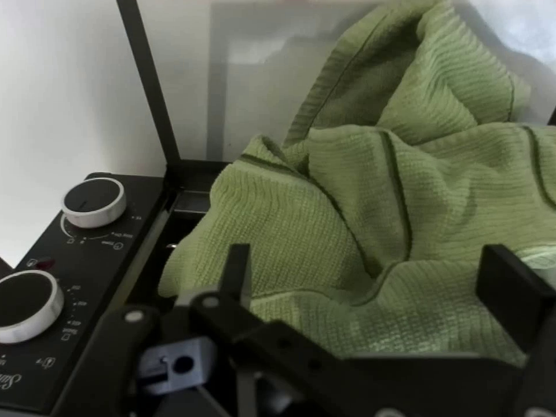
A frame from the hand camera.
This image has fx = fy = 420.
Relative to the camera, pixel (311, 254) sits at a depth of 213 mm.
The distance from the camera to pixel (428, 280) is 169 mm.
Looking at pixel (345, 321) and pixel (29, 291), the one further back is pixel (29, 291).
When pixel (47, 163) and pixel (382, 277) are compared by distance to the camera, the closer is pixel (382, 277).
